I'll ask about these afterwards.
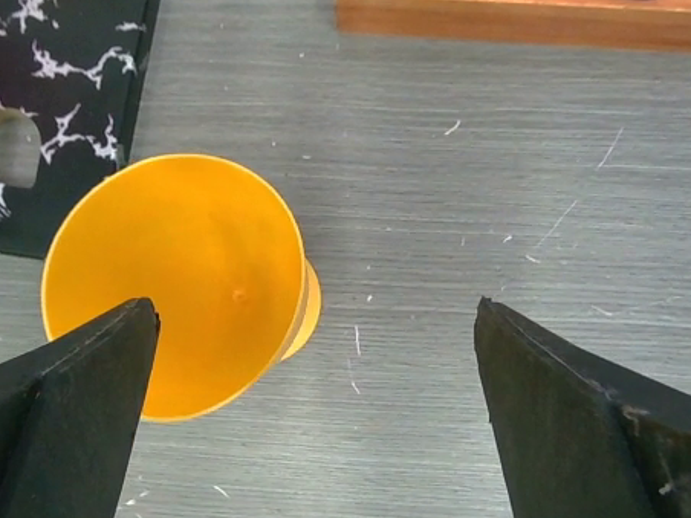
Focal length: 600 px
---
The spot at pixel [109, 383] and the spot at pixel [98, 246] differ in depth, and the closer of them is the spot at pixel [109, 383].
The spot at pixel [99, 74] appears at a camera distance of 34.3 centimetres.
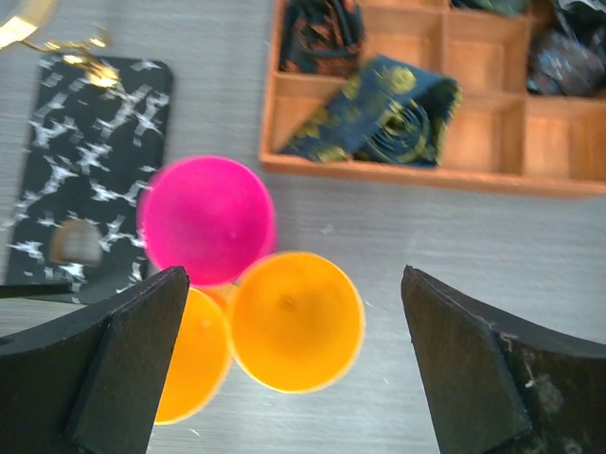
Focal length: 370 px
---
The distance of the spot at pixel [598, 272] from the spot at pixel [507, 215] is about 11.6 centimetres.
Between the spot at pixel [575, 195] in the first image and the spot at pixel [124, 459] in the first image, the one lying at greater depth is the spot at pixel [575, 195] in the first image.
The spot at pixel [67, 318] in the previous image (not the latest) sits 18.9 centimetres from the camera.
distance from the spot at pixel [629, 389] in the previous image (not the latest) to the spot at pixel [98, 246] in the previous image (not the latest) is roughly 17.0 centimetres
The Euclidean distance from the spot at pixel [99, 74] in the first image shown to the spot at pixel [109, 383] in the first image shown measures 28.0 centimetres.
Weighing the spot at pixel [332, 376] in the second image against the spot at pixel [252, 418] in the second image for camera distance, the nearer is the spot at pixel [332, 376] in the second image.
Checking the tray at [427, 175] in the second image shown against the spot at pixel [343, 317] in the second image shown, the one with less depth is the spot at pixel [343, 317] in the second image shown.
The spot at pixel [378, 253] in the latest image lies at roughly 39.6 centimetres from the camera.
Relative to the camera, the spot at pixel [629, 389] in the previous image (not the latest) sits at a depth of 9.0 centimetres.
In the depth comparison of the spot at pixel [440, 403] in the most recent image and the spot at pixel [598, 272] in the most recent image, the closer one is the spot at pixel [440, 403] in the most recent image.
